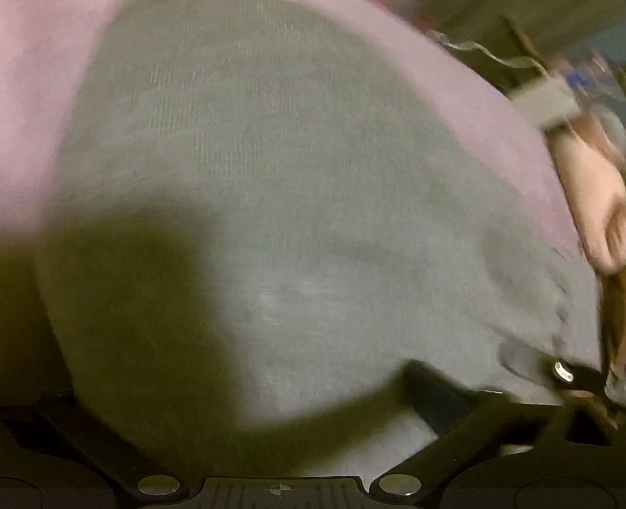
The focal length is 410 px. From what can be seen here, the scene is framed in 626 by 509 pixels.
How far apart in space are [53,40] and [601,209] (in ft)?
2.184

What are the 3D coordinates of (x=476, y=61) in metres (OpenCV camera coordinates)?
(0.490, -0.571, 1.051)

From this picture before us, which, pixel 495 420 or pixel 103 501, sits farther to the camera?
pixel 495 420

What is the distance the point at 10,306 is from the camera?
0.311 feet

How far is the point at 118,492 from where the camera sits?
56mm

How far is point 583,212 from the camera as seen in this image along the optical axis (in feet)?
1.714

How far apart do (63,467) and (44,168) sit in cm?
9.7

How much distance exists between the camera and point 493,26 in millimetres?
1108

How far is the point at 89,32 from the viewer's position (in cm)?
13.0

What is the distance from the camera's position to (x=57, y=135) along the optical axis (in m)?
0.116

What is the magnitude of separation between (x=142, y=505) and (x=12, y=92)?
5.34 inches

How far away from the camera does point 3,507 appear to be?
42 millimetres

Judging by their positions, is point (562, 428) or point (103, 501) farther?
point (562, 428)

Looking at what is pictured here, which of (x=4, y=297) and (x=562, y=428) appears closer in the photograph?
(x=562, y=428)

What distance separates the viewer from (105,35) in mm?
135

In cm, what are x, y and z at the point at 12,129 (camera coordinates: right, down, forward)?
(-9.9, -4.4, 10.6)

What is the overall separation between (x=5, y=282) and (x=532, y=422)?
14.7cm

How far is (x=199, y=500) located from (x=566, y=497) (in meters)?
0.062

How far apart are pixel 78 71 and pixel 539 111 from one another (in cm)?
117.9

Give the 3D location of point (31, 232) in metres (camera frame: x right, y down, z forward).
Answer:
(-0.086, -0.008, 0.104)

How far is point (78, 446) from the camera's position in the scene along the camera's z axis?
0.212 ft

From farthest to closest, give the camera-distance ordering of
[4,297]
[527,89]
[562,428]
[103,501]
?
[527,89], [4,297], [562,428], [103,501]

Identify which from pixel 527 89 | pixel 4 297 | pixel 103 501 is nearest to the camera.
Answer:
pixel 103 501
